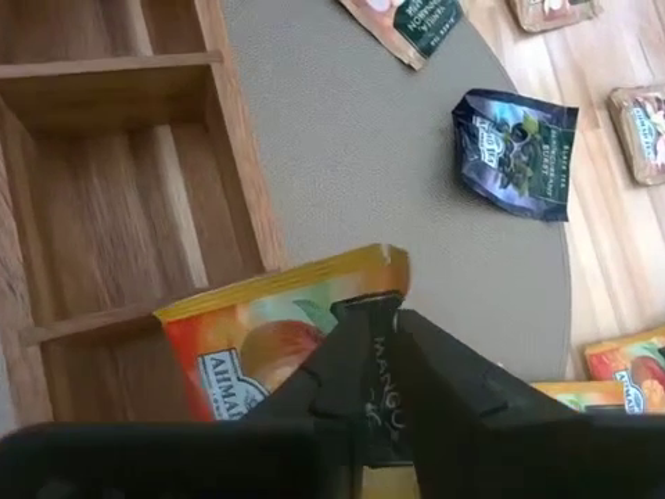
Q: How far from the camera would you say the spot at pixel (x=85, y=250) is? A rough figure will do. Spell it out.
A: sixteen centimetres
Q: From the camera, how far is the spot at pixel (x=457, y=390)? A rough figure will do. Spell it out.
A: seven centimetres
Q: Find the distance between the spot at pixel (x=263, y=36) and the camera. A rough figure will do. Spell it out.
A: twenty-two centimetres
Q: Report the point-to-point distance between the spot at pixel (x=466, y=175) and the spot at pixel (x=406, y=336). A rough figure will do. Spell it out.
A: fifteen centimetres
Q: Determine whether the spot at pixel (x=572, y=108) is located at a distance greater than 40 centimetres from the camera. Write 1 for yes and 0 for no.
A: 0
